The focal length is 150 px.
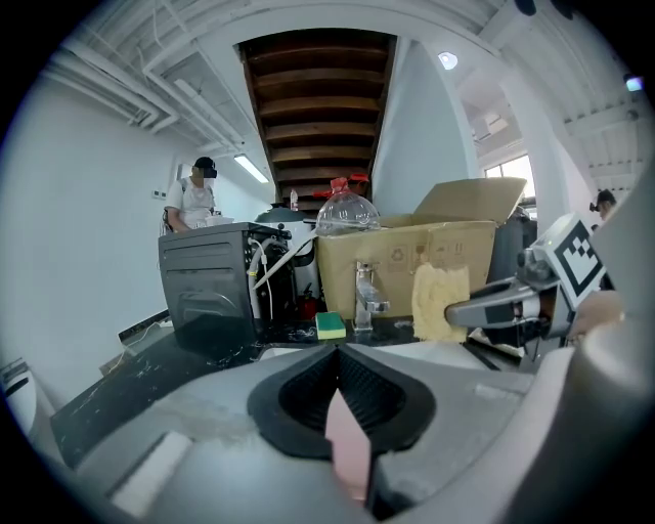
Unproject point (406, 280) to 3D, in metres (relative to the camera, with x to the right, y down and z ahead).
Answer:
(0.200, 0.042, 0.380)

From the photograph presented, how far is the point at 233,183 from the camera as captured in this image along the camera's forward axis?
268.1cm

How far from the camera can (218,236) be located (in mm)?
498

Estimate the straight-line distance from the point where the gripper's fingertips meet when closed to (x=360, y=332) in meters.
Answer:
0.27

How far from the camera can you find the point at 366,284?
1.102 ft

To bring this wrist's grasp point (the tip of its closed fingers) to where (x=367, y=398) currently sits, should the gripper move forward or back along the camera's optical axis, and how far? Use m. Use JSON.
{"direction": "back", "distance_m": 0.042}

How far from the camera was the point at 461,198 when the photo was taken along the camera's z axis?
1.719 feet

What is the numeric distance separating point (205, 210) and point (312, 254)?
1117mm

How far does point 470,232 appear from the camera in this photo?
328 mm

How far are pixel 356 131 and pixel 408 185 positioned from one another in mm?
841

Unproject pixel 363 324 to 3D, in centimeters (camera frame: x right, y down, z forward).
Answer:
(7.9, 14.3, 34.8)

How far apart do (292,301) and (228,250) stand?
1.986 ft

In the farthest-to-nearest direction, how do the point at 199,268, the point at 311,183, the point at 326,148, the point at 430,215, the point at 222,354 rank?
the point at 311,183 → the point at 326,148 → the point at 430,215 → the point at 199,268 → the point at 222,354

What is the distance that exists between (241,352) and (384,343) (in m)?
0.30

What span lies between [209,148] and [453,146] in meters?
3.02

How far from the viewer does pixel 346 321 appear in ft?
1.31

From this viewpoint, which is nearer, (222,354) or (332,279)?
(222,354)

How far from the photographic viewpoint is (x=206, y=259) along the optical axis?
51.0 cm

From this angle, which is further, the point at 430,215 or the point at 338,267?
the point at 430,215

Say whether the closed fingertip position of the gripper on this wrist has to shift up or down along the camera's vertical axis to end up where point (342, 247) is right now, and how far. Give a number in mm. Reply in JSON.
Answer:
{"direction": "up", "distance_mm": 96}

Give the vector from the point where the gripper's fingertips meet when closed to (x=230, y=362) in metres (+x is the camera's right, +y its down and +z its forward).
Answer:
(-0.194, 0.130, 0.120)

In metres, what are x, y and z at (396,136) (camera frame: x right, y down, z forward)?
(0.648, -1.262, 1.188)

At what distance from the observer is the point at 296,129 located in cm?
129.6

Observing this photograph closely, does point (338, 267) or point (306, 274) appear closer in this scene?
point (338, 267)

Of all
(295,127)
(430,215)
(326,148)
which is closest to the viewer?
(430,215)

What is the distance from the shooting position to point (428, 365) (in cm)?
6.2

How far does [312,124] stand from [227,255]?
164.7 centimetres
